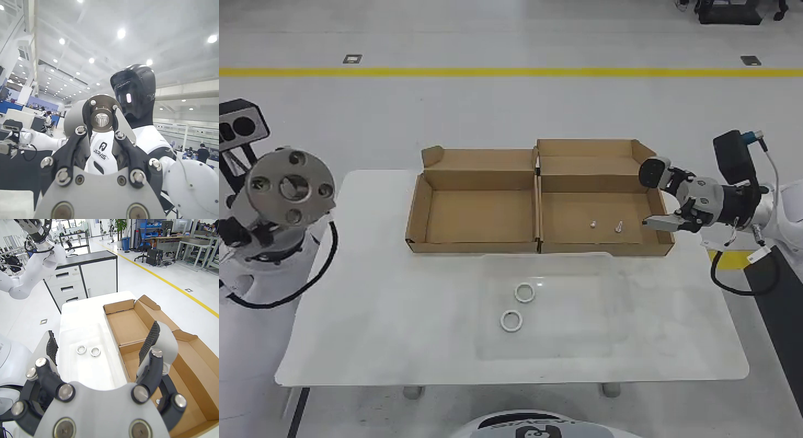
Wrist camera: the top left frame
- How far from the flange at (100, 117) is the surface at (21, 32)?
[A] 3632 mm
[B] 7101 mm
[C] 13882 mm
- [B] 7101 mm
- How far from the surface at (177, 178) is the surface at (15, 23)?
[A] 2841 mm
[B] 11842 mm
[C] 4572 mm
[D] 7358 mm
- [D] 7358 mm
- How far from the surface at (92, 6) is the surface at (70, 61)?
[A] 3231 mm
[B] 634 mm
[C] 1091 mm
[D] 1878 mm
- [A] 3231 mm
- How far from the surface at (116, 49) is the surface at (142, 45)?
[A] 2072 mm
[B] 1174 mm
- [B] 1174 mm
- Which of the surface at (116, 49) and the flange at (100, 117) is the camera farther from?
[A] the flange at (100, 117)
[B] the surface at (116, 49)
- [B] the surface at (116, 49)
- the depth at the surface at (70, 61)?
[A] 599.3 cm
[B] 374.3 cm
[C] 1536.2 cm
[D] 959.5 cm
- [A] 599.3 cm
